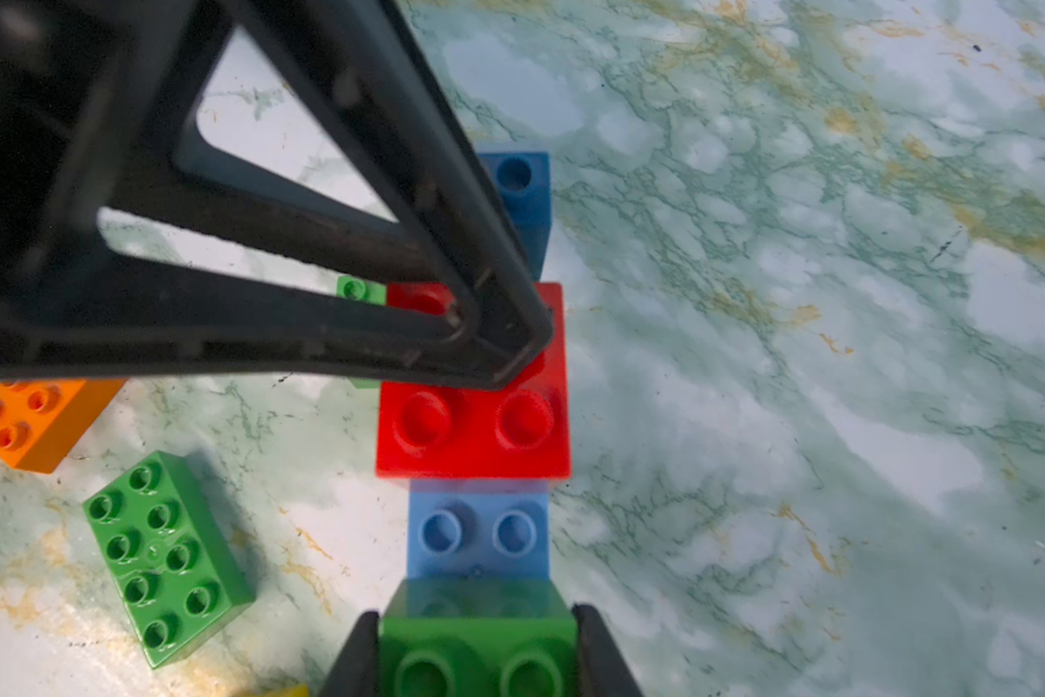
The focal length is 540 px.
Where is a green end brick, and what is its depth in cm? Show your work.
Pixel: (180, 580)
Opposite edges: (123, 475), (207, 639)
Span in pixels = sqrt((207 - 123)^2 + (639 - 475)^2) = 184 px
Physical span ≈ 6.2 cm
Depth = focal length * physical span / span in pixels = 540 * 6.2 / 184 = 18.2 cm
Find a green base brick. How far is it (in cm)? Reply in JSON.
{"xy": [475, 640], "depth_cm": 8.3}
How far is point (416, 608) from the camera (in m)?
0.088
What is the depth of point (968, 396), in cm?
21.6
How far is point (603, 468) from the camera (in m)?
0.212
